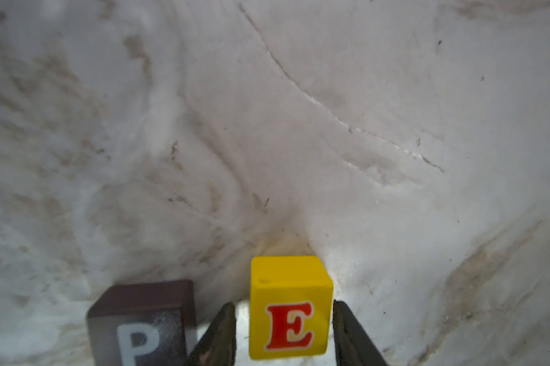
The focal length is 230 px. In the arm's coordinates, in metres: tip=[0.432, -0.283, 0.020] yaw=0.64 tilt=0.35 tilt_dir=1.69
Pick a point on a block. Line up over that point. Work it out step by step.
Block: at (290, 281)
Where the gripper would land: (287, 314)
Error right in the image: about -0.002 m
Error up in the image: about 0.021 m
Image right, in the arm's axes = (cos(yaw), sin(yaw)) = (cos(0.64), sin(0.64)) = (0.802, 0.597)
Image up, in the arm's axes = (-sin(yaw), cos(yaw)) = (-0.597, 0.802)
Move = error right * image right + error up * image up = -0.002 * (0.802, 0.597) + 0.021 * (-0.597, 0.802) = (-0.014, 0.016) m
Target = tip + move = (0.432, -0.283) + (-0.014, 0.016) = (0.418, -0.267) m
Length of the move = sqrt((-0.014)^2 + 0.016^2) = 0.021 m
Already lined up (within 0.02 m)? 0.021 >= 0.02, so no
